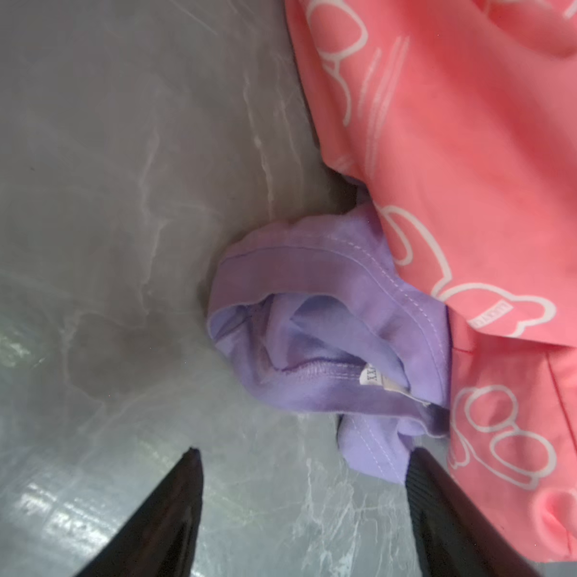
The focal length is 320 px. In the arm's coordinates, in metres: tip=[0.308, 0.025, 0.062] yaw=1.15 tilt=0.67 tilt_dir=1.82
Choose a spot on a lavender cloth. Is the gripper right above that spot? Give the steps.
Lavender cloth: pixel (314, 313)
Going straight down, the gripper lands at: (241, 403)
Gap right in the image ≈ 0.023 m
Gap up in the image ≈ 0.038 m
Image right, in the arm's axes = (cos(yaw), sin(yaw)) = (cos(1.15), sin(1.15)) = (0.408, 0.913)
Image up, in the arm's axes = (-sin(yaw), cos(yaw)) = (-0.913, 0.408)
Move = gap right * image right + gap up * image up = 0.023 * (0.408, 0.913) + 0.038 * (-0.913, 0.408) = (-0.025, 0.037) m
Target = tip + move = (0.308, 0.025) + (-0.025, 0.037) = (0.283, 0.062) m
Distance to move = sqrt((-0.025)^2 + 0.037^2) = 0.045 m
Lined up (within 0.02 m)? 0.045 >= 0.02, so no
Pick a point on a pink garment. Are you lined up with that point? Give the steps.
Pink garment: pixel (570, 171)
Going straight down, the gripper lands at: (241, 403)
Gap right in the image ≈ 0.054 m
Gap up in the image ≈ 0.078 m
Image right, in the arm's axes = (cos(yaw), sin(yaw)) = (cos(1.15), sin(1.15)) = (0.408, 0.913)
Image up, in the arm's axes = (-sin(yaw), cos(yaw)) = (-0.913, 0.408)
Move = gap right * image right + gap up * image up = 0.054 * (0.408, 0.913) + 0.078 * (-0.913, 0.408) = (-0.049, 0.081) m
Target = tip + move = (0.308, 0.025) + (-0.049, 0.081) = (0.259, 0.106) m
Distance to move = sqrt((-0.049)^2 + 0.081^2) = 0.095 m
Lined up (within 0.02 m)? 0.095 >= 0.02, so no
